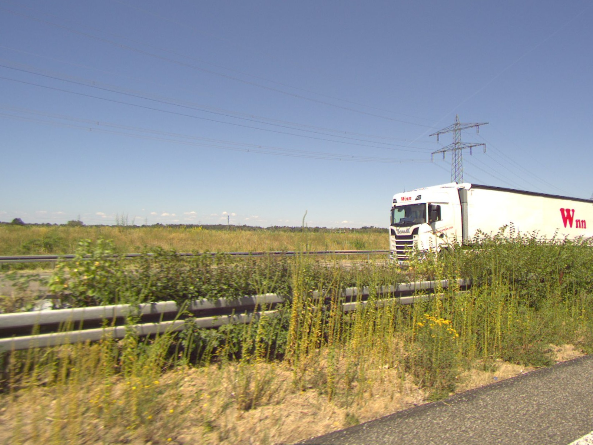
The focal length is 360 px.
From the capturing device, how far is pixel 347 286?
456 cm

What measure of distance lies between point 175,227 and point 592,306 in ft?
84.6

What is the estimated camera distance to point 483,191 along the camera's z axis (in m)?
18.3

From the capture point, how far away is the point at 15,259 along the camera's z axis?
63.4ft

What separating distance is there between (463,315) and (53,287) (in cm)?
444

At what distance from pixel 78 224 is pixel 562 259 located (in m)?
26.4

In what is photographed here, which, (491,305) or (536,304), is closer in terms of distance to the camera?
(491,305)

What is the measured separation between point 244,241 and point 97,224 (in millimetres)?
9349

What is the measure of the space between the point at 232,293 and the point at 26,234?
23293 millimetres

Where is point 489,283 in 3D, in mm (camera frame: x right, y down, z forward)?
(2685, 818, 4943)

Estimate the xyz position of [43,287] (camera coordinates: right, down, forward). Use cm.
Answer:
(-236, 59, 353)

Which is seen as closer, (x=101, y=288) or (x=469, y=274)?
(x=101, y=288)

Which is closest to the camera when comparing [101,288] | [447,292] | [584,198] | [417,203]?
[101,288]

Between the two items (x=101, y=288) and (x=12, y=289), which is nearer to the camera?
(x=12, y=289)

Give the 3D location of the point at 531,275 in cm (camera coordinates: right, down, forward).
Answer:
(406, 88, 612)

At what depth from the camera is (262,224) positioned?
1215 inches

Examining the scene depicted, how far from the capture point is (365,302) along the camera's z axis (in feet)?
13.6

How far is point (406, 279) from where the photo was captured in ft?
16.6

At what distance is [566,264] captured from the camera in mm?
6644

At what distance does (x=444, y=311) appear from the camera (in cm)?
474

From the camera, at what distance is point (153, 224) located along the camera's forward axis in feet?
88.7

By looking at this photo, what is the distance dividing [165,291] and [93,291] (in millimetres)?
671

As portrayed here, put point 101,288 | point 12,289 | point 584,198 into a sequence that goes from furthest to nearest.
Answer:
point 584,198 > point 101,288 > point 12,289
